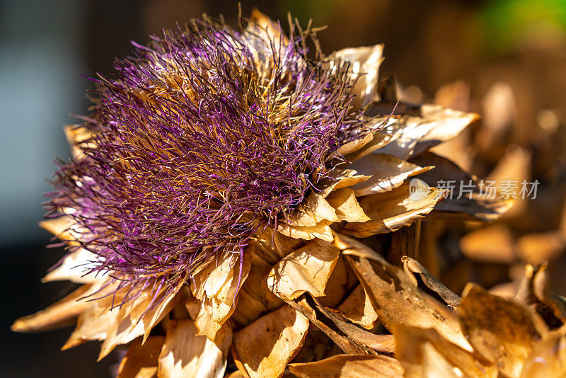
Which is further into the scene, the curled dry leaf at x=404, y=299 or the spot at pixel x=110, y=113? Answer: The spot at pixel x=110, y=113
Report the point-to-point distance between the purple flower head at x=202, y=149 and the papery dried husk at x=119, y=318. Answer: 46 millimeters
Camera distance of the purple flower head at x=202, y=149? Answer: 164 millimeters
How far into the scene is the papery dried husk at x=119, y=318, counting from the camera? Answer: 174 millimeters
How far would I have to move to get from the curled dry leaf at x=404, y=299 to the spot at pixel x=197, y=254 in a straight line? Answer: 49 millimeters
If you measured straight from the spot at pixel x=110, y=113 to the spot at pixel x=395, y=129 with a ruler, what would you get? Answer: 69 millimeters
